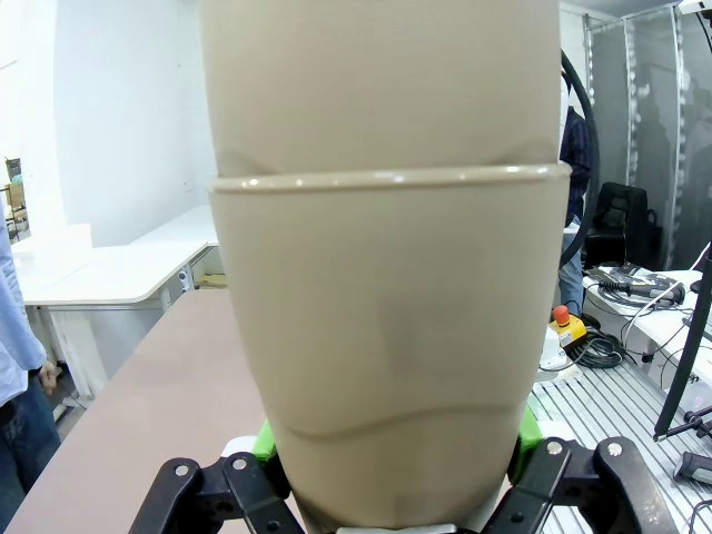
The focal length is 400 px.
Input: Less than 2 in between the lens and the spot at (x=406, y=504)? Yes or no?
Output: no
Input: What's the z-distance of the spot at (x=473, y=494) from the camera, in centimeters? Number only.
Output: 8.9
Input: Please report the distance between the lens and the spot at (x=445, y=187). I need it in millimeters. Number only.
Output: 60
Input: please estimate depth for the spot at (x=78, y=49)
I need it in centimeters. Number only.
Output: 145.2
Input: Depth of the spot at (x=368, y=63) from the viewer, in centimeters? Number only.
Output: 5.6
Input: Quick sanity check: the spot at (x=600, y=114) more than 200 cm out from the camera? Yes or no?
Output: yes
